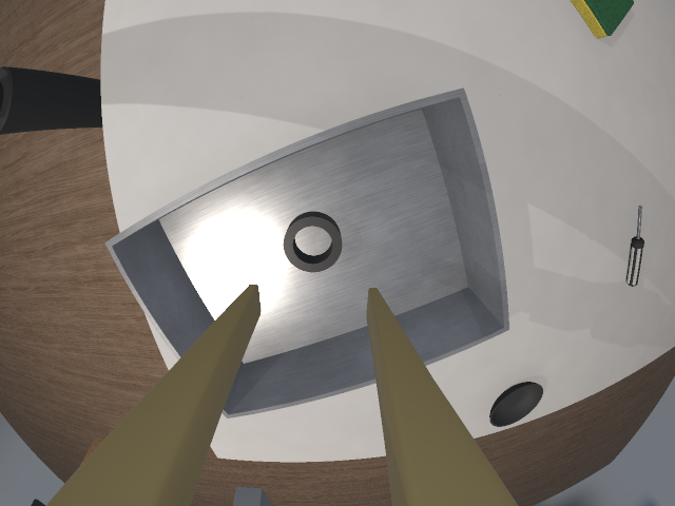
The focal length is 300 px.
From the lens, the point at (295, 313) is about 28.2 cm away.
The 3D distance between the bin located at (392, 242) and the bowl located at (515, 403) comes to 34.1 cm.
From where the picture was taken, the bin located at (392, 242) is about 26.1 cm away.
Of the bowl located at (515, 403) and the screwdriver located at (635, 255), the more distant from the viewpoint is the bowl.
